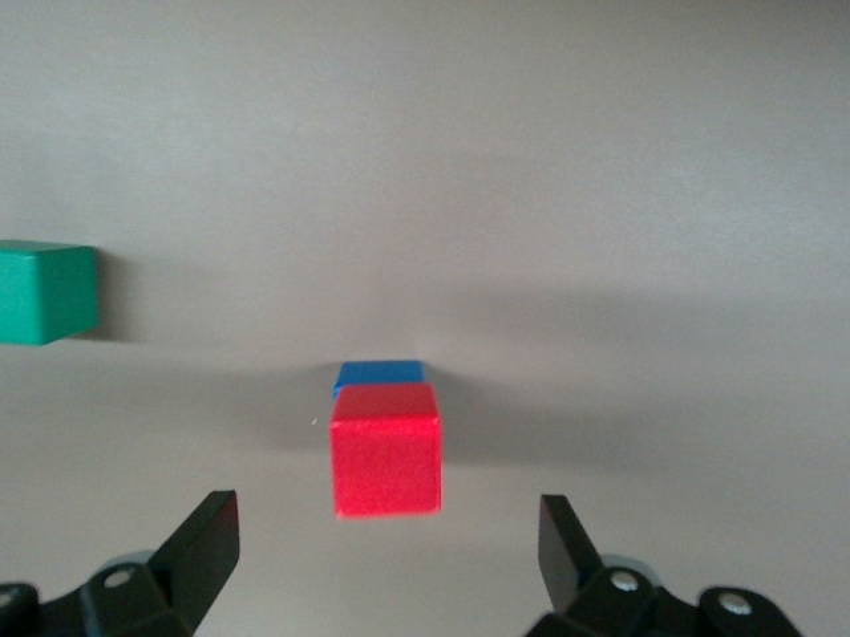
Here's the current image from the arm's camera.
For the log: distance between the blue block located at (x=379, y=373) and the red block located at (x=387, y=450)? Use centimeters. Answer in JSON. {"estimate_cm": 7.0}
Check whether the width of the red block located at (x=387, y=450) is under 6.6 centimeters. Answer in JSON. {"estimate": true}
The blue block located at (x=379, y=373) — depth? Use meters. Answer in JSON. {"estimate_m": 0.297}
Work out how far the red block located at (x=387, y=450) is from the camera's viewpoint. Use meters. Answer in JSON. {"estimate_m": 0.234}
